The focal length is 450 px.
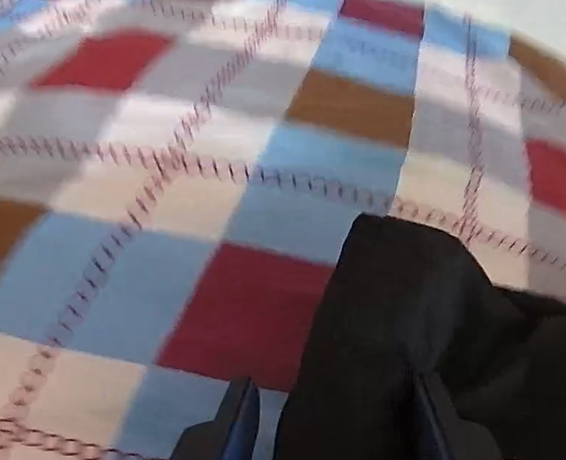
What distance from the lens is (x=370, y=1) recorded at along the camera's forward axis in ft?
1.147

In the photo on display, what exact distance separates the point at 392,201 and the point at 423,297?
0.104 meters

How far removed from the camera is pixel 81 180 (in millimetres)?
203

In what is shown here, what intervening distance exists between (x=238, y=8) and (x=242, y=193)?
181 millimetres

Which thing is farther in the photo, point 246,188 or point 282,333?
point 246,188

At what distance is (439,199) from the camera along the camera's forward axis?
226 millimetres

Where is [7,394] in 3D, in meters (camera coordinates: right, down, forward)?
(-0.105, 0.058, 0.139)

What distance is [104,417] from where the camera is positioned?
0.463 feet

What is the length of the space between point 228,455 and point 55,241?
0.140 metres

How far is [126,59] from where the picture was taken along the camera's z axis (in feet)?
0.836

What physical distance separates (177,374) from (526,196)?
214mm

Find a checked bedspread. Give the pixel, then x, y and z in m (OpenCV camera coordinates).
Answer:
[79, 146], at (-0.104, -0.044, 0.213)

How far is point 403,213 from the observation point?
0.216m

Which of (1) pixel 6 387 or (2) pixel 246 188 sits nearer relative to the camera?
(1) pixel 6 387

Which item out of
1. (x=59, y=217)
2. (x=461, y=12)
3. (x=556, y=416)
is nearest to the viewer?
(x=556, y=416)

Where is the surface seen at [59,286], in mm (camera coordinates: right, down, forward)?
(-93, 22, 171)

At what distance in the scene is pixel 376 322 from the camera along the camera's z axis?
0.118 meters

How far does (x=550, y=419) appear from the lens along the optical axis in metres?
0.108
